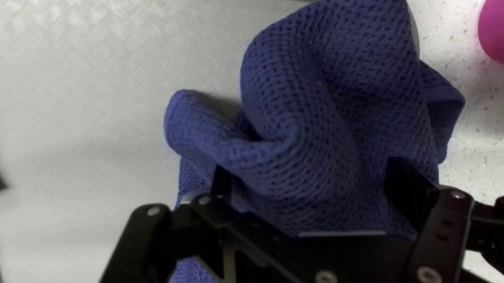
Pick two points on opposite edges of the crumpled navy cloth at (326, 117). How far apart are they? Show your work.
Physical size ≈ 17.2 cm
Endpoints: (165, 113), (456, 121)
Size in the image = √((456 - 165)² + (121 - 113)²) = 291 px
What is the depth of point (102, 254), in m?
0.234
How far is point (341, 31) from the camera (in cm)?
13.8
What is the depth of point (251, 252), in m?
0.084
